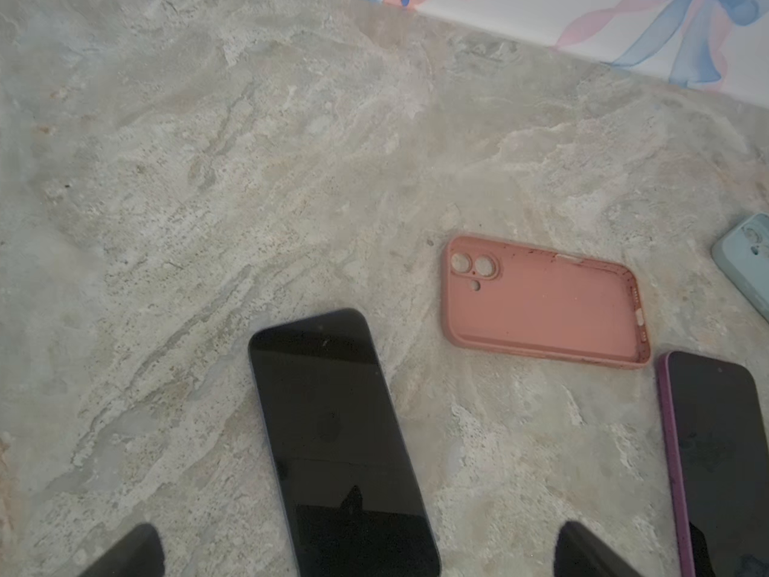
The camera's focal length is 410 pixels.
Prompt: What gripper opening do I need for the pink silicone phone case at (556, 306)? No need to be exact. Reply in plain English.
Response: That'd be about 3 in.

Prompt: Looking at this photo, what's the depth of the purple-edged phone? No need to be exact. Reply in plain English.
Response: Depth: 10 in.

